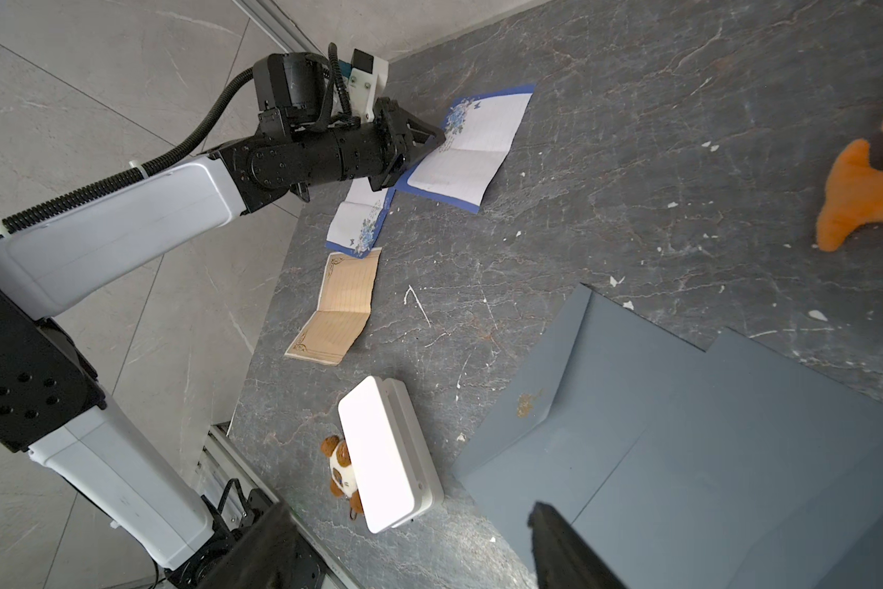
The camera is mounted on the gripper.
Measure how far the envelope is from the gripper's fingertips. (in cm) Answer in JSON. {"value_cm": 27.0}
